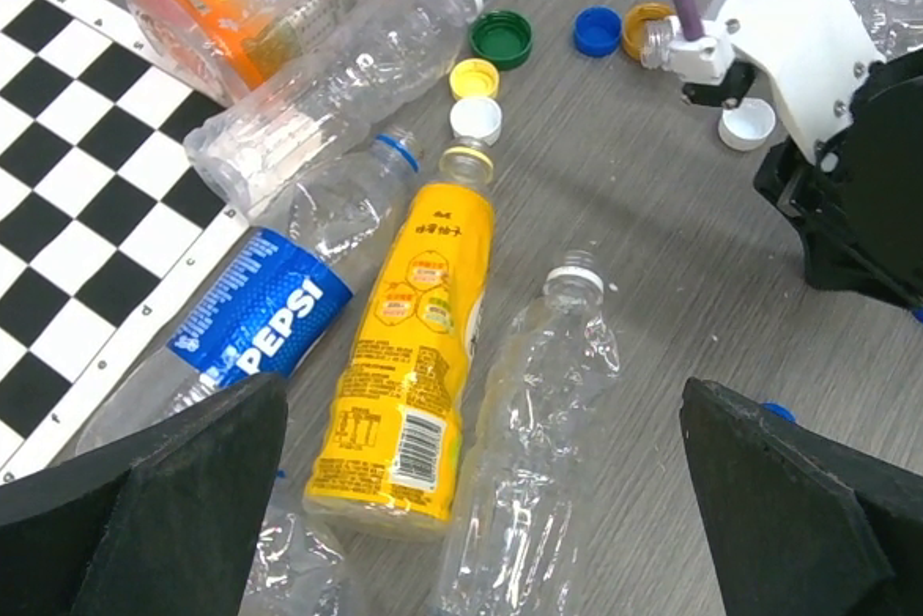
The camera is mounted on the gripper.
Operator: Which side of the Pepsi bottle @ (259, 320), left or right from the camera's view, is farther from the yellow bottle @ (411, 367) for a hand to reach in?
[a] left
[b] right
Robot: a
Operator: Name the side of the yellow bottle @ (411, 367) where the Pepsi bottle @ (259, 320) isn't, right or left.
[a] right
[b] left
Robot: a
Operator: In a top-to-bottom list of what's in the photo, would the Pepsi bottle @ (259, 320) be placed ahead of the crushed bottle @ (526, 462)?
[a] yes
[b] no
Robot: a
